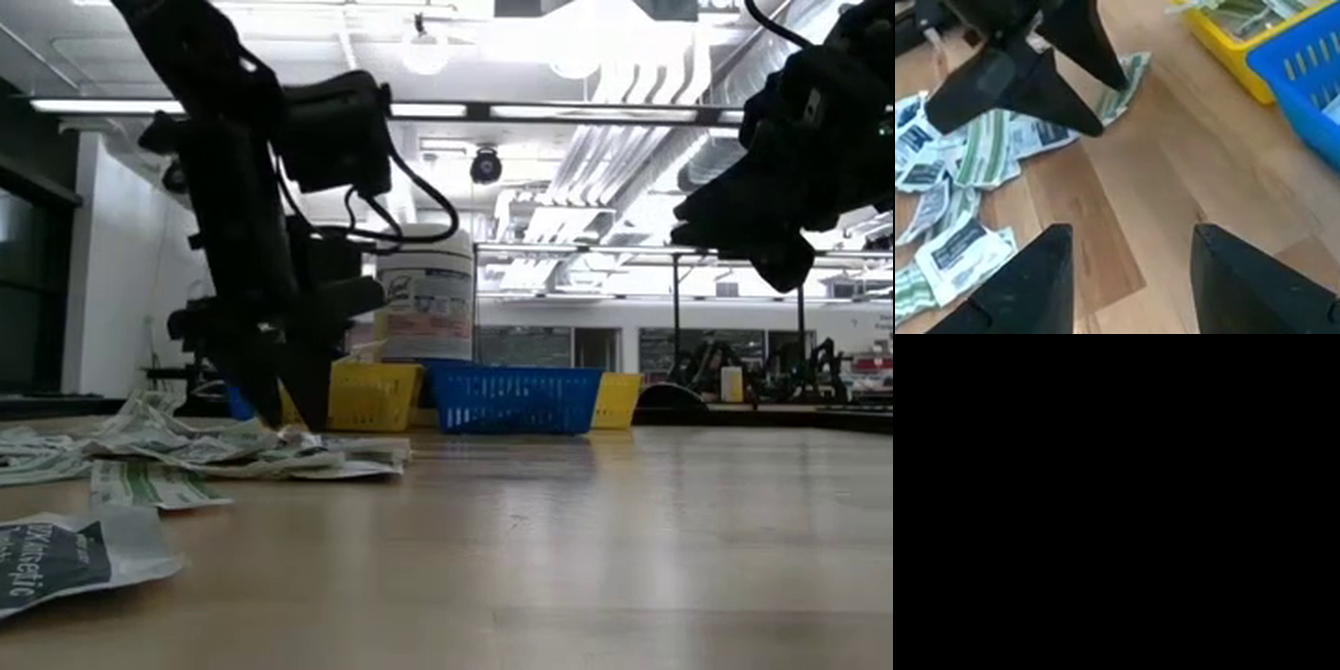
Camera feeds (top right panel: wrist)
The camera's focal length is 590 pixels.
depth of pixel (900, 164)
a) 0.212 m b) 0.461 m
b)
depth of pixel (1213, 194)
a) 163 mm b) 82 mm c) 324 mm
c)
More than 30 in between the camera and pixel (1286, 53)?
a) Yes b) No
b)
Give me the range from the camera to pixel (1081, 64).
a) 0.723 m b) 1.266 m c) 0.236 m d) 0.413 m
d)
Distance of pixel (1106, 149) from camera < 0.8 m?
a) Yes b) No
a)
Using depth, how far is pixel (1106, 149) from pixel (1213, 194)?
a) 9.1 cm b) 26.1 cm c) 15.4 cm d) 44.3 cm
a)
